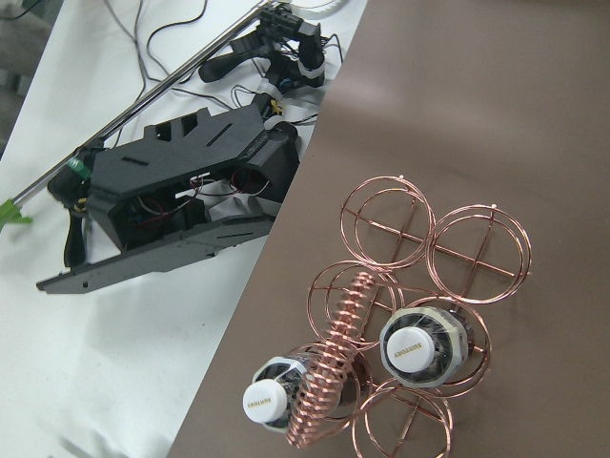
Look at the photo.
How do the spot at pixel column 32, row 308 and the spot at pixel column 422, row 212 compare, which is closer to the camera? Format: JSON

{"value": "spot at pixel column 422, row 212"}

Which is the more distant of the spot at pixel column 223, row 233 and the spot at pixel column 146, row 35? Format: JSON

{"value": "spot at pixel column 146, row 35"}

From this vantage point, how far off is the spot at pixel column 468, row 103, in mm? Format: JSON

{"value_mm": 519}

